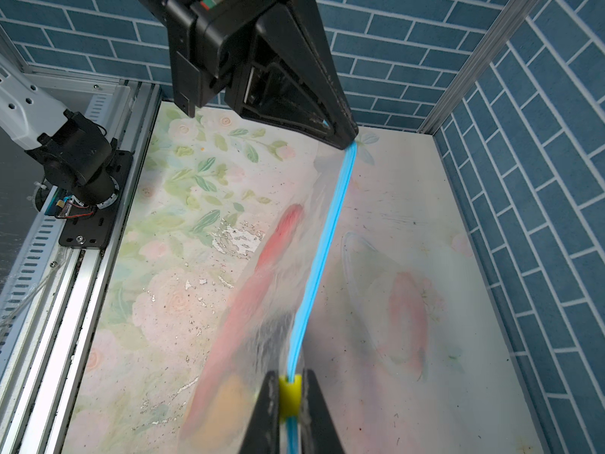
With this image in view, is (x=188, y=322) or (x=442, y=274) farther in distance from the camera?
(x=442, y=274)

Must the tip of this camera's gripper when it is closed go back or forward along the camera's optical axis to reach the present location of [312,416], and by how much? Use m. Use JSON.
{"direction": "back", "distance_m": 0.023}

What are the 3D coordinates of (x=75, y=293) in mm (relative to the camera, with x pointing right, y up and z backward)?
(-354, -97, -372)

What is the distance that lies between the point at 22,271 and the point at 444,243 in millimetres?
773

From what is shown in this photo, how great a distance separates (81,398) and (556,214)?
78.5 cm

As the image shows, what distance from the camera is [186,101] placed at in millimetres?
133

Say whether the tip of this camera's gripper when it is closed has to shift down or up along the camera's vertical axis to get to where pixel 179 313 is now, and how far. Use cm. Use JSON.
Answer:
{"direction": "down", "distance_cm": 7.7}

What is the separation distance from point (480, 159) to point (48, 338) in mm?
873

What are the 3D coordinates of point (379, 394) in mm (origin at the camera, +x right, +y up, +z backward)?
(121, -250, -406)

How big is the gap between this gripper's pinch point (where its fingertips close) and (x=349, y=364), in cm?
37.0

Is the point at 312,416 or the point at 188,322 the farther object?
the point at 188,322

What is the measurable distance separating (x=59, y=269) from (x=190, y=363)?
0.26 meters

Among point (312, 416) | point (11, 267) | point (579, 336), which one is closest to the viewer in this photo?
point (312, 416)

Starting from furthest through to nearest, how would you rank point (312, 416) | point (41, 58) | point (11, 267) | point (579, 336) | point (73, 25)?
point (41, 58) → point (73, 25) → point (579, 336) → point (11, 267) → point (312, 416)

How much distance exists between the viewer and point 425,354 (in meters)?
0.45

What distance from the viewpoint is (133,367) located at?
0.35 meters

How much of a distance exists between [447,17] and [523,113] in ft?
0.77

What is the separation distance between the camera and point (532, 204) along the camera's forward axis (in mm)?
505

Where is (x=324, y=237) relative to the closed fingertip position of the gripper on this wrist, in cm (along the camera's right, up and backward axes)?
(1.6, 5.0, -1.7)

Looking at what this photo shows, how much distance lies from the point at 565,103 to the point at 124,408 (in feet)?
2.68

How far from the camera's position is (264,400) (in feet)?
0.24

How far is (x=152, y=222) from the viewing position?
1.478 ft

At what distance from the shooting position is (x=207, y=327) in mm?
392

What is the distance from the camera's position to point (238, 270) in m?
0.45

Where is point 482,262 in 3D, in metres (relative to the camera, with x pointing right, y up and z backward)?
(0.400, -0.075, -0.596)

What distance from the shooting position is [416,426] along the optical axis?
0.40 m
